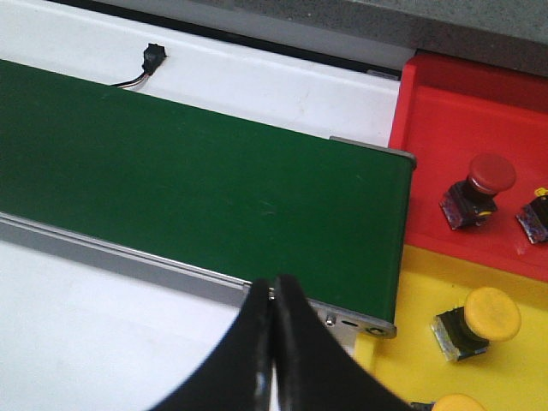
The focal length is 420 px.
Report the yellow tray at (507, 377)'s offset above or below the gripper's aim line in the end effector's frame. I need it in mm.

184 down

how much do we shift the wrist sideways to center the fingers on the yellow-capped button at (491, 312)
I need it in mm.

147 right

Forward distance along the gripper's pointing direction, fingertips to the red-capped button at (491, 175) (mm)? Digits only.

237

